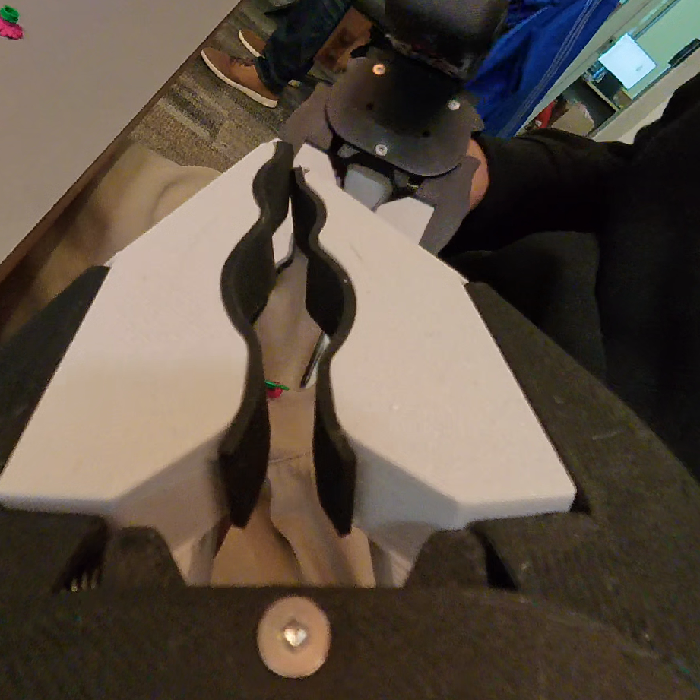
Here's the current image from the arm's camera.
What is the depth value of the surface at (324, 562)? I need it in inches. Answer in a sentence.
It's about 10.2 inches away.

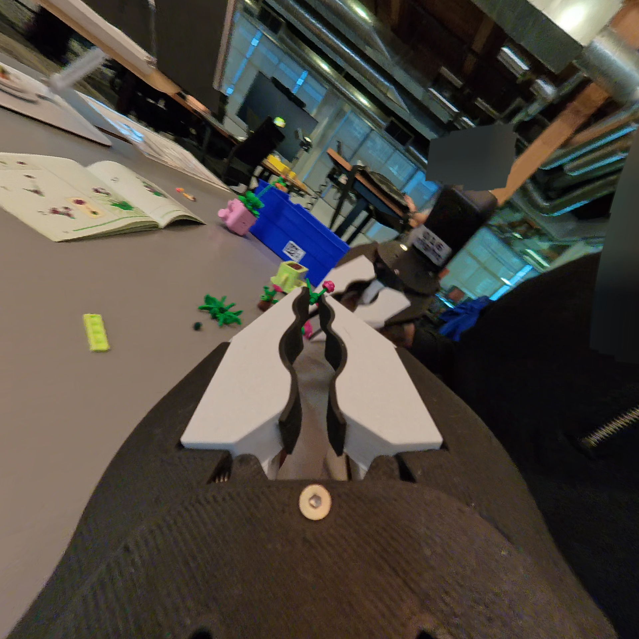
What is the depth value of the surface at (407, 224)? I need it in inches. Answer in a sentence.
It's about 66.8 inches away.

